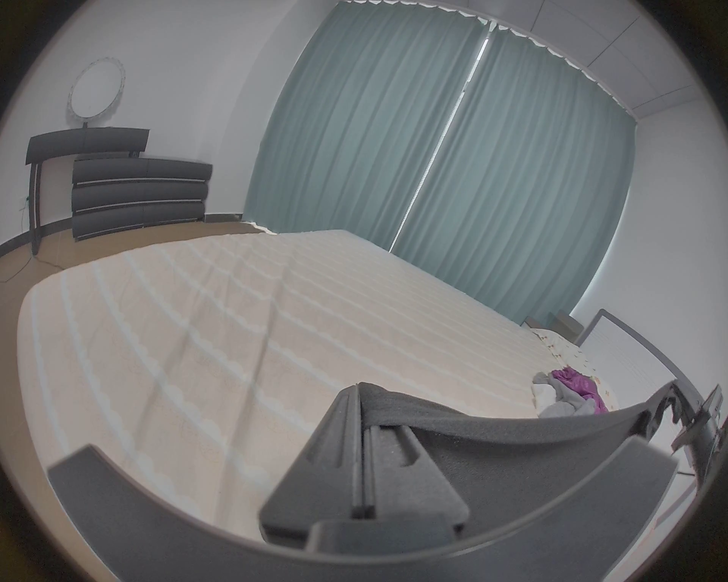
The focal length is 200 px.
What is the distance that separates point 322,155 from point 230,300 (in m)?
1.647

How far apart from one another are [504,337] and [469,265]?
30.28 inches

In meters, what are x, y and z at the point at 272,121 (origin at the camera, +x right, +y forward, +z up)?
(-0.911, 1.461, 1.696)

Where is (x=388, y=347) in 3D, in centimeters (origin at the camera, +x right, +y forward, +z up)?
(5.1, 38.8, -11.5)

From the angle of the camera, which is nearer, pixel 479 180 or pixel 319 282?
pixel 319 282

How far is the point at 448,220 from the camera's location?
133.4 cm

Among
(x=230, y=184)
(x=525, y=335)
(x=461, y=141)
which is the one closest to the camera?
(x=525, y=335)

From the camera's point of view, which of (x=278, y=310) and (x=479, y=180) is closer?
(x=278, y=310)

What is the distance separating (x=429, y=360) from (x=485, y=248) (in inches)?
50.09

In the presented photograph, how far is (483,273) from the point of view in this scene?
4.469 ft

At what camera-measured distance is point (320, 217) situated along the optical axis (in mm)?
1641

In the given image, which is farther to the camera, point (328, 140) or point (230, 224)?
point (230, 224)

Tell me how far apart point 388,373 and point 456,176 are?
1.461 metres

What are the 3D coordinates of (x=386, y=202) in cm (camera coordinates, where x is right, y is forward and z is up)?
(17.6, 143.6, 68.1)

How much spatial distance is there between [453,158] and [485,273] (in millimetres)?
892

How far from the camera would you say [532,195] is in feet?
3.506

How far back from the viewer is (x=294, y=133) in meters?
1.453

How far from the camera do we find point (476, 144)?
109.2 centimetres

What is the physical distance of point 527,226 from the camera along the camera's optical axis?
3.777ft

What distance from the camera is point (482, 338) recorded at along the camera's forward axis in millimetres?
632

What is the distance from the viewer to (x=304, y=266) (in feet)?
1.816

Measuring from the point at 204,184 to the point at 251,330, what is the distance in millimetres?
1963

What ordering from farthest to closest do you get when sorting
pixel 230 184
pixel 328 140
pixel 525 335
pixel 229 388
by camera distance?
pixel 230 184, pixel 328 140, pixel 525 335, pixel 229 388
